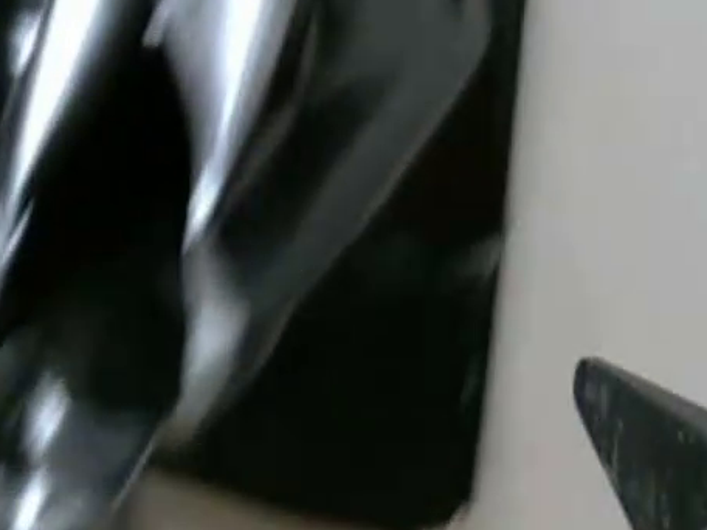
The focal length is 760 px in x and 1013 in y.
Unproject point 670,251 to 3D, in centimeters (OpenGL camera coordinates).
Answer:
(15.0, 0.4, -39.6)

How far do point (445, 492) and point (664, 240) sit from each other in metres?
0.140

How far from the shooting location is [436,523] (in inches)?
15.82

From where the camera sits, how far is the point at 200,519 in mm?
478

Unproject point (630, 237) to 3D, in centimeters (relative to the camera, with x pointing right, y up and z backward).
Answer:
(13.3, 0.9, -39.8)

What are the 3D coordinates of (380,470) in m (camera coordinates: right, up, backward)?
(0.012, -0.080, -0.394)

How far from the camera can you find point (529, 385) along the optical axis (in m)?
0.420

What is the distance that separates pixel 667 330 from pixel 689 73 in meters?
0.093

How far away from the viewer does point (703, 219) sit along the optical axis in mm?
391

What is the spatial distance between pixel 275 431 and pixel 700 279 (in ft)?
0.707

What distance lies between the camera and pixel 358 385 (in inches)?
15.24

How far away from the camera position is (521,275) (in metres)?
0.411

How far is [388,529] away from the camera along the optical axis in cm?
40.2

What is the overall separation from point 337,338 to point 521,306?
10.0 cm

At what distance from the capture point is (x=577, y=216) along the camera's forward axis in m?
0.401

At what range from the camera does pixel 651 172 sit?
391mm
